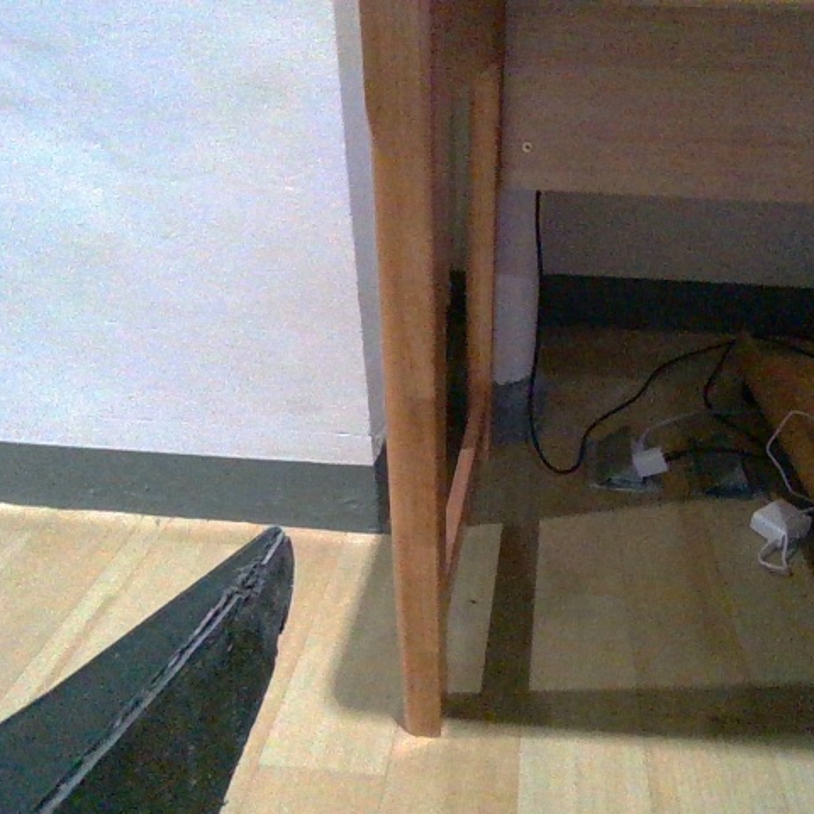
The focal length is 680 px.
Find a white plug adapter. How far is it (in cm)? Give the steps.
Location: (780, 521)
Edge pixels: (758, 509), (802, 537)
Apparent size = sqrt((802 - 758)^2 + (537 - 509)^2) = 52 px
True size ≈ 6.7 cm
Depth = focal length * true size / apparent size = 680 * 6.7 / 52 = 87.6 cm
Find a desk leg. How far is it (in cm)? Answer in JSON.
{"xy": [402, 375], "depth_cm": 43.8}
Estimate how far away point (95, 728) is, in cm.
6.2
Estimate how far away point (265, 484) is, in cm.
85.4
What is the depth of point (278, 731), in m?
0.653
